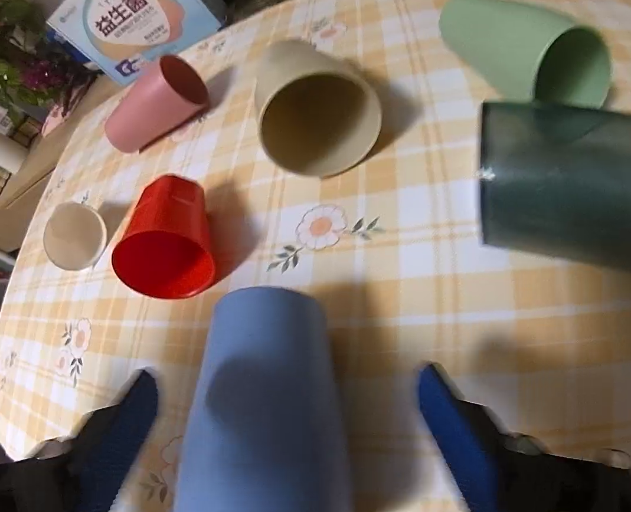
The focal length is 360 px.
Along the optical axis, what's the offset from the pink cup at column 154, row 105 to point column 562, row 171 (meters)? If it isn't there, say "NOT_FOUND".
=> roughly -0.198 meters
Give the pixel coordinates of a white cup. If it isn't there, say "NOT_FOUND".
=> column 74, row 236
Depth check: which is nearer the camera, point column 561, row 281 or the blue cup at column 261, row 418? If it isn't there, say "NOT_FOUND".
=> the blue cup at column 261, row 418
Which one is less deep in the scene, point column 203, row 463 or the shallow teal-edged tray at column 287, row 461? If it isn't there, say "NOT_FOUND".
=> NOT_FOUND
